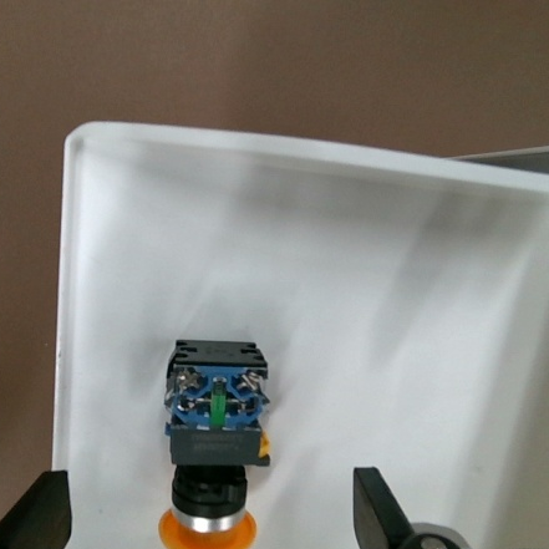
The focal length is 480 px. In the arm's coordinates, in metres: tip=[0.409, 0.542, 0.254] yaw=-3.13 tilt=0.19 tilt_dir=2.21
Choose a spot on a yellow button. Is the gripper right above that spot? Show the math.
Yellow button: at (215, 461)
Going straight down, the gripper lands at: (208, 443)
Error right in the picture ≈ 0.003 m
Error up in the picture ≈ -0.008 m
Picture right, in the arm's axes = (cos(yaw), sin(yaw)) = (cos(-3.13), sin(-3.13)) = (-1.000, -0.012)
Picture up, in the arm's axes = (-sin(yaw), cos(yaw)) = (0.012, -1.000)
Move = error right · picture right + error up · picture up = 0.003 · (-1.000, -0.012) + (-0.008) · (0.012, -1.000) = (-0.003, 0.008) m
Goal = tip + move = (0.409, 0.542) + (-0.003, 0.008) = (0.406, 0.550) m
Distance to move = √((-0.003)² + 0.008²) = 0.009 m
Lined up (within 0.02 m)? 0.009 < 0.02, so yes
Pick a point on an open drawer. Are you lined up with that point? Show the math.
Open drawer: at (365, 311)
Going straight down, the gripper lands at: (208, 443)
Error right in the picture ≈ 0.068 m
Error up in the picture ≈ 0.043 m
Picture right, in the arm's axes = (cos(yaw), sin(yaw)) = (cos(-3.13), sin(-3.13)) = (-1.000, -0.012)
Picture up, in the arm's axes = (-sin(yaw), cos(yaw)) = (0.012, -1.000)
Move = error right · picture right + error up · picture up = 0.068 · (-1.000, -0.012) + 0.043 · (0.012, -1.000) = (-0.067, -0.044) m
Goal = tip + move = (0.409, 0.542) + (-0.067, -0.044) = (0.342, 0.498) m
Distance to move = √((-0.067)² + (-0.044)²) = 0.080 m
Lined up (within 0.02 m)? 0.080 ≥ 0.02, so no
